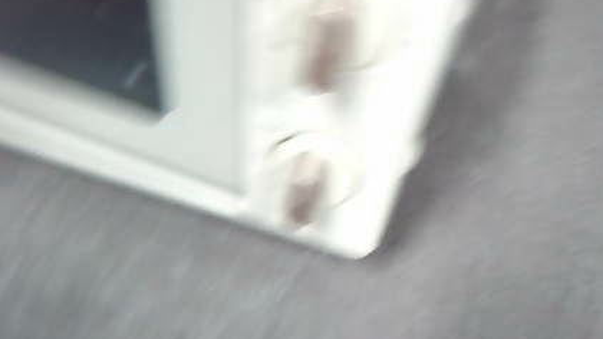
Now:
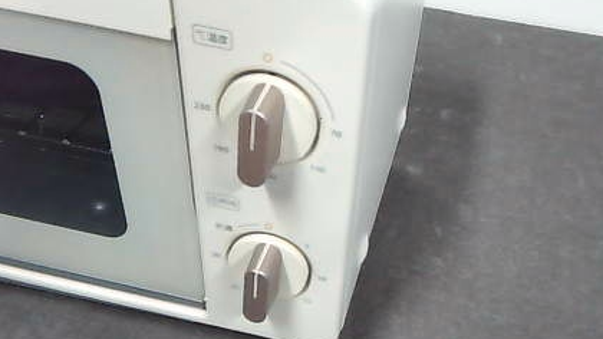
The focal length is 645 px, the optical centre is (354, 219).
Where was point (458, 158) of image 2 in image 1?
[511, 56]
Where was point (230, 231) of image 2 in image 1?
[279, 131]
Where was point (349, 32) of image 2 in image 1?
out of view
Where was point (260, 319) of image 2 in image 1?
[297, 225]
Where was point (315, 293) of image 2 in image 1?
[357, 204]
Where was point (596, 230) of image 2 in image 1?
out of view
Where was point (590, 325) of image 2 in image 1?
out of view
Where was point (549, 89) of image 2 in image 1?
out of view
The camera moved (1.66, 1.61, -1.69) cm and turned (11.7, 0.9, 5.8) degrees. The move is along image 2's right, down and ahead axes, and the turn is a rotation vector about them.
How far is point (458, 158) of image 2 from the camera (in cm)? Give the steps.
Match in image 1: (511, 56)
Lens distortion: small
Corrected for the turn = (511, 56) rotated by (-11.7, -0.9, -5.8) degrees = (485, 177)
Disparity in x = 485 - 458 = 27 px
Pixels from centre = 485 - 354 = 131 px
Depth = (focal length · move right - pixels from centre · move ahead) / disparity = (645 · 1.66 - 131 · (-1.69)) / 27 = (1070.7 - (-221.39)) / 27 = 1292.09 / 27 = 47.9 cm
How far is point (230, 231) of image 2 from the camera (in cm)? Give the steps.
Match in image 1: (279, 131)
Lens distortion: small
Corrected for the turn = (279, 131) rotated by (-11.7, -0.9, -5.8) degrees = (267, 272)
Disparity in y = 272 - 231 = 41 px
Pixels from centre = 272 - 219 = 53 px
Depth = (focal length · move down - pixels from centre · move ahead) / disparity = (645 · 1.61 - 53 · (-1.69)) / 41 = (1038.45 - (-89.57)) / 41 = 1128.02 / 41 = 27.5 cm
